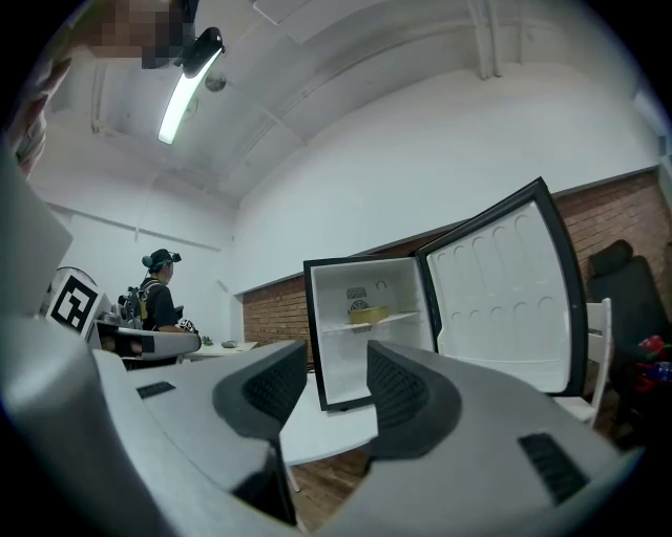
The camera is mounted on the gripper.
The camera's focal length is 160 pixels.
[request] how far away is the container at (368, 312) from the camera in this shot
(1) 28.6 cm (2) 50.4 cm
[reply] 2
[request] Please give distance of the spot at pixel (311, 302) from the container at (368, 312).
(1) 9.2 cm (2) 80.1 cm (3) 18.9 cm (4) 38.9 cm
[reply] 3
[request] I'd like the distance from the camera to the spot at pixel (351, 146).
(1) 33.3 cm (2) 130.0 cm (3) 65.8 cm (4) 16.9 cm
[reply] 2
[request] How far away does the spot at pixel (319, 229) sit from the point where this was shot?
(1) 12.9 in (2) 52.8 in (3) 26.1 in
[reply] 2
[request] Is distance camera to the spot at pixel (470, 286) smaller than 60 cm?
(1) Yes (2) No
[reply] 1
